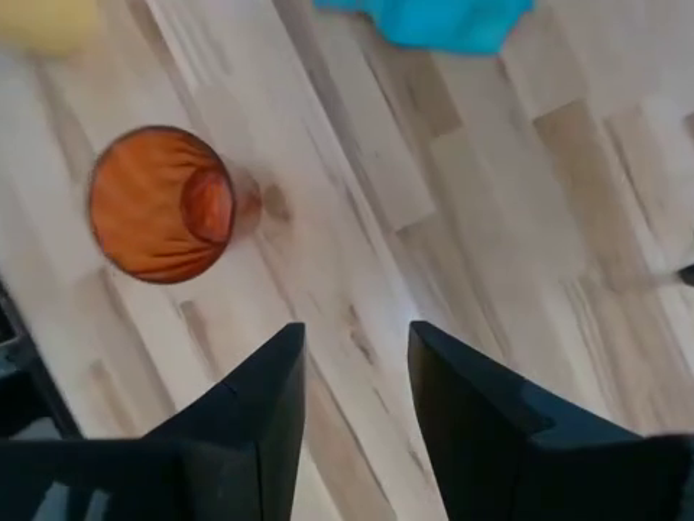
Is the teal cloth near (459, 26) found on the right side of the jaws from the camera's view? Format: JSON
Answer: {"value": true}
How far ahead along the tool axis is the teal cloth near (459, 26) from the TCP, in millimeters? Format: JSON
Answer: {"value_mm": 268}
